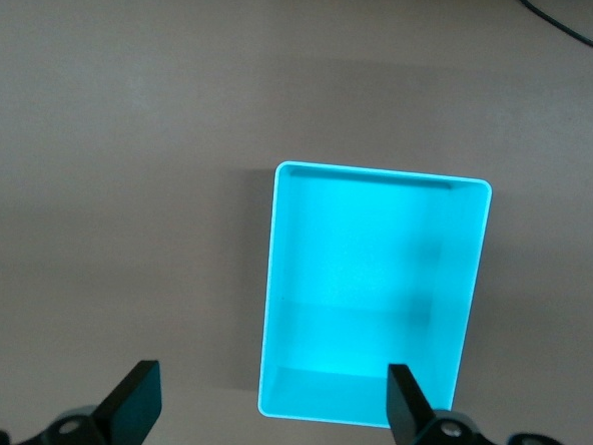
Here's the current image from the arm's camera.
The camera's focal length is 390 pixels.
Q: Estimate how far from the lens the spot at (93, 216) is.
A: 55.3 cm
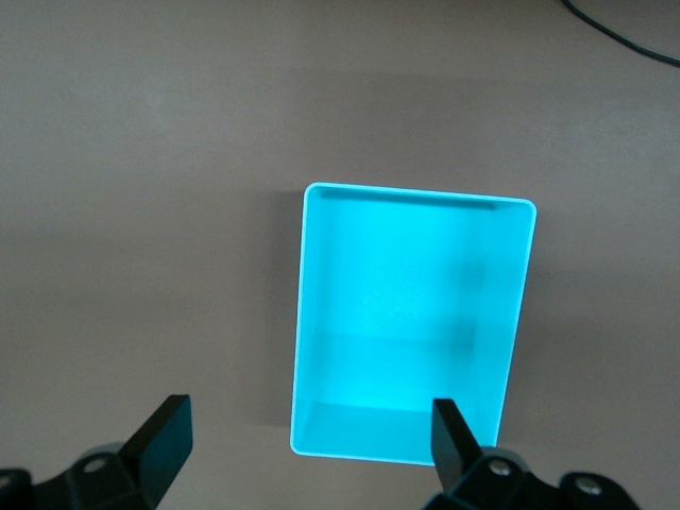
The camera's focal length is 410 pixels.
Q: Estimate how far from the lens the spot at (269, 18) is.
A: 48.3 cm
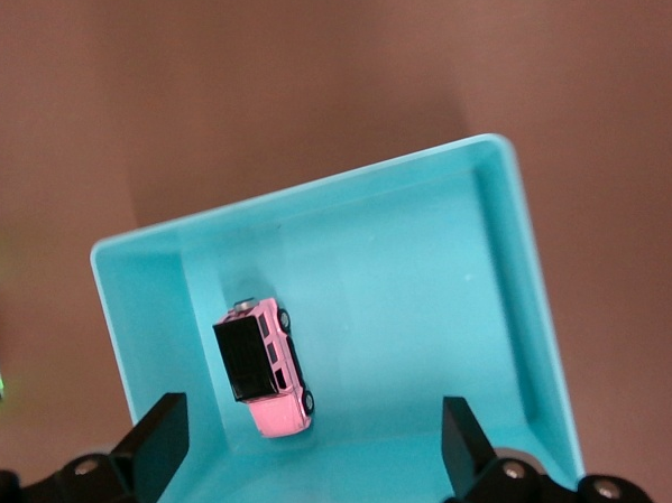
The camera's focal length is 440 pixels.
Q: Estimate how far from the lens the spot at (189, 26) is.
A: 40.6 cm
